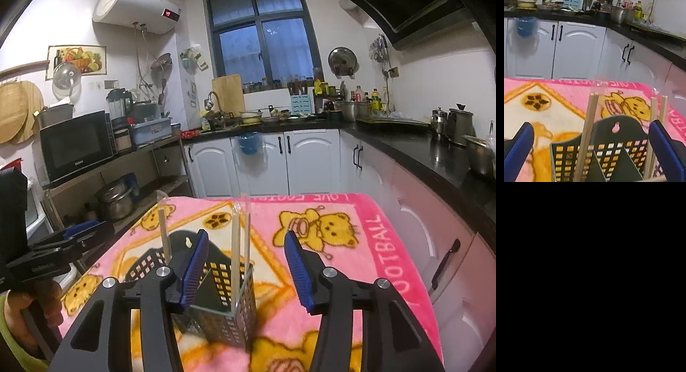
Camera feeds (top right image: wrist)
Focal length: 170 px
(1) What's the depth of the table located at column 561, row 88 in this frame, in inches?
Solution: It's roughly 22.4 inches from the lens.
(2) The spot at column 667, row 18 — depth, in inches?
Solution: The depth is 54.9 inches.
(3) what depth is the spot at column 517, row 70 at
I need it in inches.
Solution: 53.4 inches or so.
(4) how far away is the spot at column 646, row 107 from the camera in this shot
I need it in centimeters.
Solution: Around 56.9 centimeters.
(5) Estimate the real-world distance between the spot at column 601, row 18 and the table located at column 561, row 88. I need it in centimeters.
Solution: The distance is about 122.3 centimeters.
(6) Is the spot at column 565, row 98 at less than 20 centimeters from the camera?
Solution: No.
